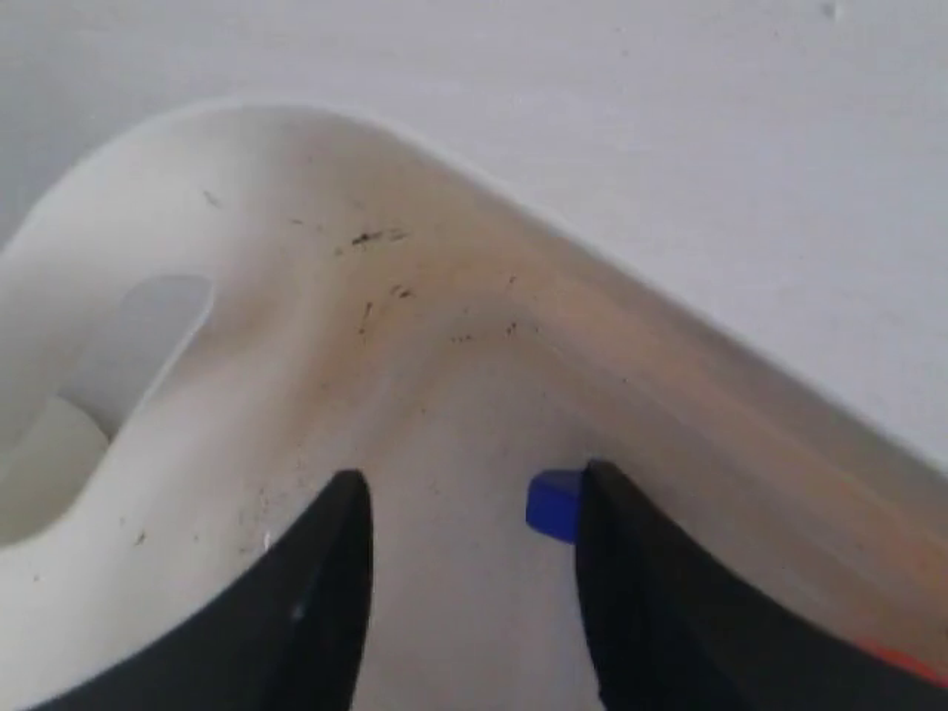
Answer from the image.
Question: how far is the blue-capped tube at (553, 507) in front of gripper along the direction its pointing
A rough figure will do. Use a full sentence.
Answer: Measured along the approach axis, the fingertips are short of the blue-capped tube at (553, 507) by 9 centimeters.

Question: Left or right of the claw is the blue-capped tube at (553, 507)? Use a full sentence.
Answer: The side of the gripper that the blue-capped tube at (553, 507) is on is the right.

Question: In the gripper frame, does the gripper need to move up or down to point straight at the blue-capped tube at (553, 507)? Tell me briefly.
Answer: Shift down.

